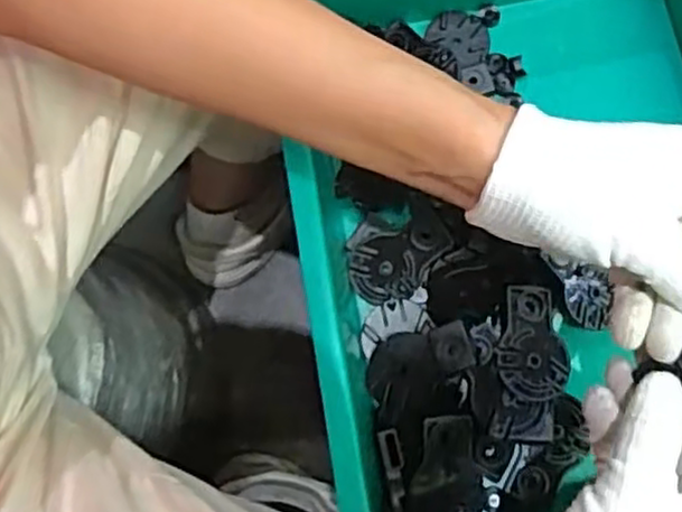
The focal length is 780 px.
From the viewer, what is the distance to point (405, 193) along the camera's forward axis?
18.79 inches

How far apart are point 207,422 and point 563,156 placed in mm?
549

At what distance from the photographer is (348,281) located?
0.465 metres

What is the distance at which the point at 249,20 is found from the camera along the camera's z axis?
0.999 feet

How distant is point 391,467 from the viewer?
423mm

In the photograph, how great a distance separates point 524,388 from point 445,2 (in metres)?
0.241

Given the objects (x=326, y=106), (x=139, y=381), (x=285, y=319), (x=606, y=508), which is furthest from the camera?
(x=285, y=319)

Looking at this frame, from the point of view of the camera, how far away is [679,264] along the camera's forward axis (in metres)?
0.292

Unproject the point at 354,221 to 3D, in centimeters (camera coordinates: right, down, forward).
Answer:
(0.9, -2.2, 48.1)

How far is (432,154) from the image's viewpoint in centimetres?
29.9

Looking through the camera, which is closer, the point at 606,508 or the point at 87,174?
the point at 606,508

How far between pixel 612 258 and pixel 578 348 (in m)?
0.176

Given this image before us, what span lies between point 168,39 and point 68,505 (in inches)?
9.79

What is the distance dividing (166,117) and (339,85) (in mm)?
199

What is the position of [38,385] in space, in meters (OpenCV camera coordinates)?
(-0.172, 0.073, 0.500)

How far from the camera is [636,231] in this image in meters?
0.283

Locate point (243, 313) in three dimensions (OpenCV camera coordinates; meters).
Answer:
(-0.091, 0.053, 0.798)

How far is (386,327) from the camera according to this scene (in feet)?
1.504

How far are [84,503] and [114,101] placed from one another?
0.212 m

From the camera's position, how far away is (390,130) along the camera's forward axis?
0.997 feet

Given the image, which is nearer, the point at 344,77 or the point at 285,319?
the point at 344,77

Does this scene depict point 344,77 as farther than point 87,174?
No

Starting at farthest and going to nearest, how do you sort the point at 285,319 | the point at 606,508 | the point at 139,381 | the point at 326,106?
the point at 285,319 > the point at 139,381 > the point at 326,106 > the point at 606,508
